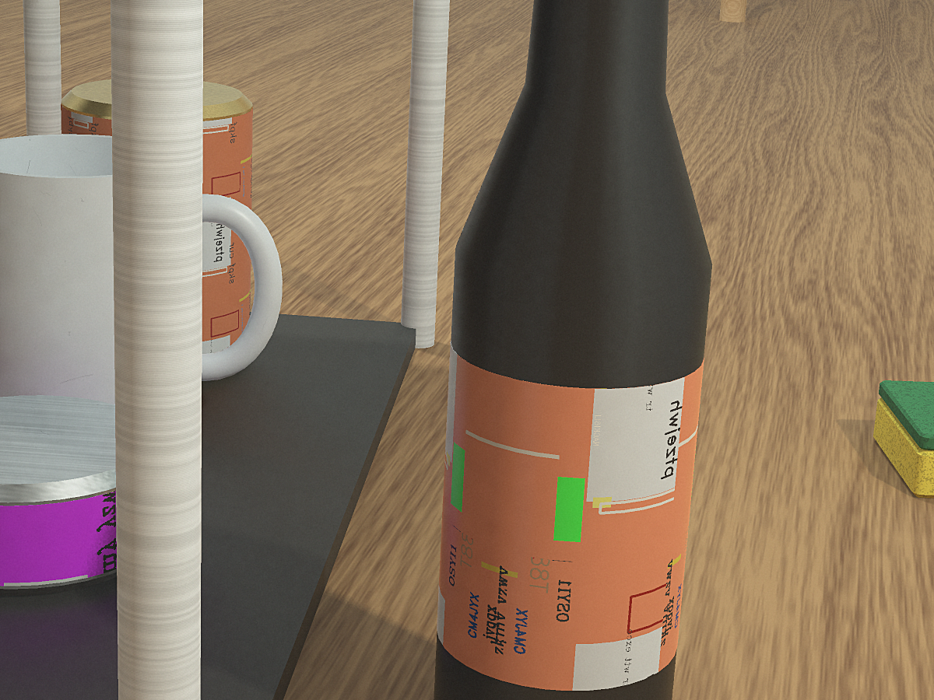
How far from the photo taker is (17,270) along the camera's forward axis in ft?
2.007

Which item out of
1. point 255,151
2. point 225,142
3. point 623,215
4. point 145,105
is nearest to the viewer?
point 145,105

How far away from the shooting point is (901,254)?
1.009 m

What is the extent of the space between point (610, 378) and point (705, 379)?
1.264 ft

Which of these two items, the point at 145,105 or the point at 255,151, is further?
the point at 255,151

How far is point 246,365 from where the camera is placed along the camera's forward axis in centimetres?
65.8

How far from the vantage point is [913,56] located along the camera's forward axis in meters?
1.777

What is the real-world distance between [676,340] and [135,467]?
0.138 meters

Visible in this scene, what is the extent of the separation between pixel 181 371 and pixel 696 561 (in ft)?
1.029

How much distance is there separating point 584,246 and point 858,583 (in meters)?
0.237

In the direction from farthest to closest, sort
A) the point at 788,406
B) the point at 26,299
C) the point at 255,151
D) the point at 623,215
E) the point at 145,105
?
1. the point at 255,151
2. the point at 788,406
3. the point at 26,299
4. the point at 623,215
5. the point at 145,105

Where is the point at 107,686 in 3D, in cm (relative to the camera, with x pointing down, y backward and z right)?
(8.9, -47.9, -9.5)

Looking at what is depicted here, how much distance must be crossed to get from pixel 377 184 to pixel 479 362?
712 millimetres

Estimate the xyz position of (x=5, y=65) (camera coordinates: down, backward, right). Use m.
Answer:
(-0.230, -1.466, -0.373)

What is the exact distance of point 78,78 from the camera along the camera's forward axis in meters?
1.426

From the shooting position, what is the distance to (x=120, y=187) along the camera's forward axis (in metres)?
0.307

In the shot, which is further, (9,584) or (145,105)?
(9,584)

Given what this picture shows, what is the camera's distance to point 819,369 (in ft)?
2.627

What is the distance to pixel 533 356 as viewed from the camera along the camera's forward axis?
402 millimetres

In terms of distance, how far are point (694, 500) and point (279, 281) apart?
16.8cm

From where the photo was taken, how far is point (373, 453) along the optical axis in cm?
66.8

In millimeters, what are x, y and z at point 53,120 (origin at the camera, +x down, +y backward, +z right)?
(-100, -788, -180)
